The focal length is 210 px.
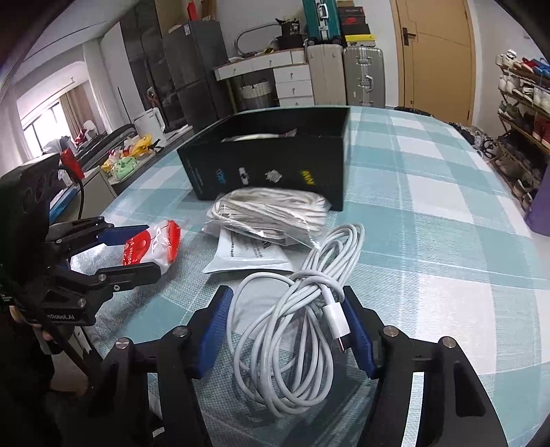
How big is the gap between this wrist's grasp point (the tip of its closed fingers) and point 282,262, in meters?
0.031

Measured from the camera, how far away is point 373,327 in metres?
0.078

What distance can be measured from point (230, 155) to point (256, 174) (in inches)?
1.25

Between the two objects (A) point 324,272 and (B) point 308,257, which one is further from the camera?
(B) point 308,257

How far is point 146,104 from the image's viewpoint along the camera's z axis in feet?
6.783

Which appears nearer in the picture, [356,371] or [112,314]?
[356,371]

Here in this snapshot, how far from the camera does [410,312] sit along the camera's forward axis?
0.118 meters

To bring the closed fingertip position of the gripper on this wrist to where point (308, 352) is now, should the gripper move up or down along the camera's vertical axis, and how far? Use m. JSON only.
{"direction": "down", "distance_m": 0.030}

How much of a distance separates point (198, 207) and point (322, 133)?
0.182 metres

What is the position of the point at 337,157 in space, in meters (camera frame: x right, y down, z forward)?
(0.042, -0.064, 0.156)

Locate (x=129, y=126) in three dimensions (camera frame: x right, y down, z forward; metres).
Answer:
(-1.467, -1.056, 1.374)

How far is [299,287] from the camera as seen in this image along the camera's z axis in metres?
0.107

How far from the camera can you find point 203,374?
0.204ft

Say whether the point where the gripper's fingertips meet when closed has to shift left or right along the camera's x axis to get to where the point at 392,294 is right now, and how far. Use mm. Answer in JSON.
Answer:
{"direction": "right", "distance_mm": 73}

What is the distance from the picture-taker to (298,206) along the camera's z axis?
0.510 feet

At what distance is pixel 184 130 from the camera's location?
1.015 metres

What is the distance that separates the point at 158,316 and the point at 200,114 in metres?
2.548

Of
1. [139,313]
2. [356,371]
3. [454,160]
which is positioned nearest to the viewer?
[356,371]

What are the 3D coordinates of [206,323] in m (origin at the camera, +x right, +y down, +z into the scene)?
(-0.034, 0.037, 0.082)

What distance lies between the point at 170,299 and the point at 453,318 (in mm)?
220

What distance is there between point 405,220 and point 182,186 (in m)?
0.299

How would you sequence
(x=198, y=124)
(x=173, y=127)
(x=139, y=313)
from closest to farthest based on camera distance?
(x=139, y=313) < (x=198, y=124) < (x=173, y=127)

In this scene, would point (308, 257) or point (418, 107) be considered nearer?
point (308, 257)

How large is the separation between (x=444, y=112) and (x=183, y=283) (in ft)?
8.796

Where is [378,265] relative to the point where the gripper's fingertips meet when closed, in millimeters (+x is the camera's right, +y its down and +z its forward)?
(70, -16, 19)

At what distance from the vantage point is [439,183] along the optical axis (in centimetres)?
20.6

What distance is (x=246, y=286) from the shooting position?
0.153 meters
